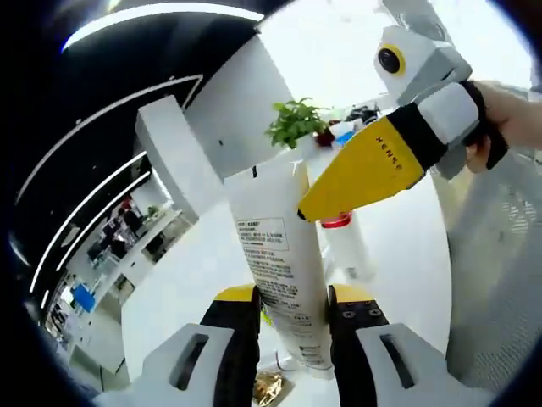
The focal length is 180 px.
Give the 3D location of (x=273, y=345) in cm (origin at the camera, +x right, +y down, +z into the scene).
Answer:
(-2.4, 20.6, 21.2)

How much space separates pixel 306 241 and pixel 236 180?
0.045 meters

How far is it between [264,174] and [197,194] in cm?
278.8

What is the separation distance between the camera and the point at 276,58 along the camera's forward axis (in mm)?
1807

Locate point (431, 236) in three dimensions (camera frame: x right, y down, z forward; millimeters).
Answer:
(242, 47, 232)

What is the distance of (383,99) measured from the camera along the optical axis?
5.269 feet

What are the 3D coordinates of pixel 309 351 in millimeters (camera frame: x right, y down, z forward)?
(15, 102, 98)

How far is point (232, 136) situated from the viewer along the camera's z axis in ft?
9.182

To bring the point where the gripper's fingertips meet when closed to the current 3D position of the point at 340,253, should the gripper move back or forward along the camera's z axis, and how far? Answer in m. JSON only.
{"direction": "forward", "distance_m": 0.095}

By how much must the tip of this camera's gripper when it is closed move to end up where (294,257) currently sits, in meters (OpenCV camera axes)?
(0.005, -0.028, -0.044)

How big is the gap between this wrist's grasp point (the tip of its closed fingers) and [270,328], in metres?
0.188

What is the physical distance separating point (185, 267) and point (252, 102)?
2528mm

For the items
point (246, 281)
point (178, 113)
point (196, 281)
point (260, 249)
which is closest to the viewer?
point (260, 249)

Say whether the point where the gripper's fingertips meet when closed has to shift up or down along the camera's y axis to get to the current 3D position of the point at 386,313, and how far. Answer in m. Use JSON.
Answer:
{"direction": "down", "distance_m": 0.088}

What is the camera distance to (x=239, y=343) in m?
0.054

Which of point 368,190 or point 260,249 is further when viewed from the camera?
point 260,249

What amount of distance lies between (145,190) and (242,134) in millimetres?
3289

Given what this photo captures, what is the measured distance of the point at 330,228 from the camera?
0.202 meters

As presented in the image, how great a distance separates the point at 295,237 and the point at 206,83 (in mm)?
3511

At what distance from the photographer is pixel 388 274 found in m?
0.229

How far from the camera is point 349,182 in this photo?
0.063 metres

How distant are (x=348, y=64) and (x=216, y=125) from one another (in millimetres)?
2380

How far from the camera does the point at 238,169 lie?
124.17 inches

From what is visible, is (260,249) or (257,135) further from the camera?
(257,135)

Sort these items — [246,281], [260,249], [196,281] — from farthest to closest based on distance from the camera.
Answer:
[196,281] > [246,281] > [260,249]

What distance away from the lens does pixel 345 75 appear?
1.668 metres
